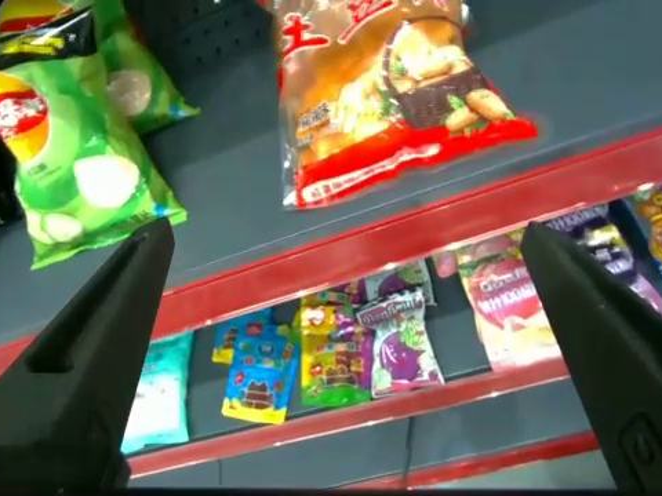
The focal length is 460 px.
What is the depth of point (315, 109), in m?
0.337
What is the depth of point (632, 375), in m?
0.084
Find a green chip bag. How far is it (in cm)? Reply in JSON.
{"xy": [28, 76], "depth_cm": 36.0}
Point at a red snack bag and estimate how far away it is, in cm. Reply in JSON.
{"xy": [392, 104], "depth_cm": 31.3}
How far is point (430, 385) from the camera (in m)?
0.651
